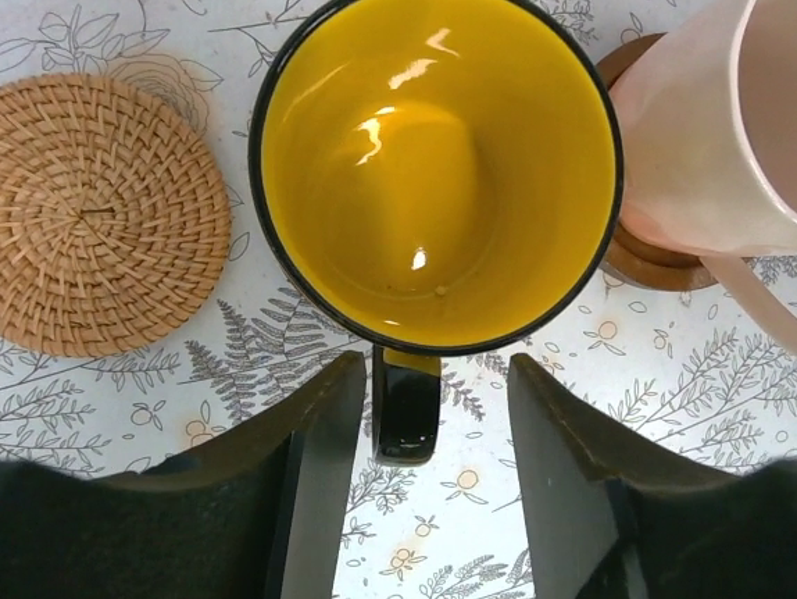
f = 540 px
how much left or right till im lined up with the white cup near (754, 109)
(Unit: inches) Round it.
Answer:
5 in to the right
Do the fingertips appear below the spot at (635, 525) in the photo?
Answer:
no
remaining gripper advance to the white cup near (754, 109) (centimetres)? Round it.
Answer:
12 cm
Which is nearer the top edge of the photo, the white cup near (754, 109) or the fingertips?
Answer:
the white cup near (754, 109)
